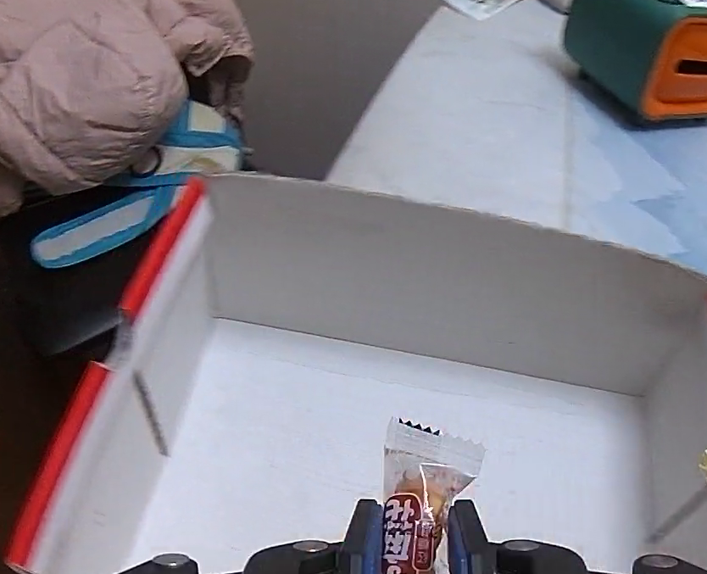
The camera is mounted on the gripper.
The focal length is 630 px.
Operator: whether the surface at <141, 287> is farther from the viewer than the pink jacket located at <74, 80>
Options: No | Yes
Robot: No
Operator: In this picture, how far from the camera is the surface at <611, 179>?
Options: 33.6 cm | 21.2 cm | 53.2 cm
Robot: 53.2 cm
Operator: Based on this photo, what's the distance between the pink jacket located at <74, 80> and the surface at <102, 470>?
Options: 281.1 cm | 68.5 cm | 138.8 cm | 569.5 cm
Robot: 68.5 cm
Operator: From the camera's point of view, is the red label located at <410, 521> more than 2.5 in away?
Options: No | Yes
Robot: Yes
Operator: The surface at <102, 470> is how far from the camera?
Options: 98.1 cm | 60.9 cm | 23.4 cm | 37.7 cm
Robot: 23.4 cm
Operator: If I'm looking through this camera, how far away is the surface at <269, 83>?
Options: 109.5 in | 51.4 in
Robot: 51.4 in
